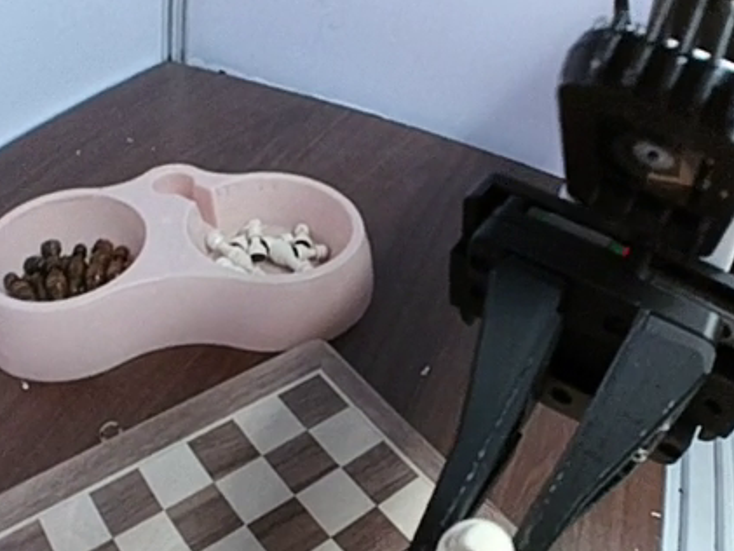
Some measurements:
distance from camera to the spot at pixel (257,333) (cm)? No need to be exact. Digits only. 39
How far away does the spot at pixel (135,149) sit from the point where this was shot (cm)? No need to be exact. Digits only. 58
Estimate how far the spot at pixel (614,164) lies from the spot at pixel (234,7) in the physical scene. I need it in cm. No need to be exact. Digits only. 81
